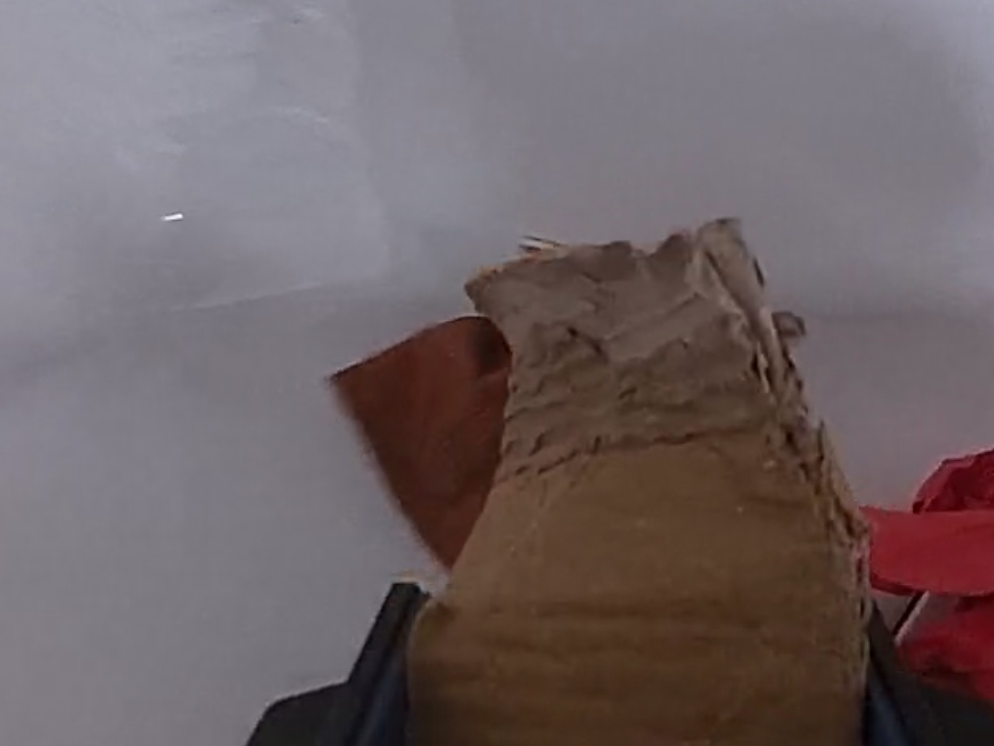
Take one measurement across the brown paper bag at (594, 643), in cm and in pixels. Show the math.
Real size ≈ 4.6 cm
Edge pixels: (414, 641), (864, 646)
Size in the image = √((864 − 414)² + (646 − 641)²) = 450 px
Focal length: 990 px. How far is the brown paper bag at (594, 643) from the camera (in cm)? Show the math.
Depth = focal length × real size ÷ size in the image = 990 × 4.6 ÷ 450 = 10.1 cm
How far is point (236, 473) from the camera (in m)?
0.19
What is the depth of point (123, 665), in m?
0.17
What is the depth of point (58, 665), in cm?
16.7
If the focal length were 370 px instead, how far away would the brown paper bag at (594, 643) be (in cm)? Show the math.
Depth = focal length × real size ÷ size in the image = 370 × 4.6 ÷ 450 = 3.8 cm
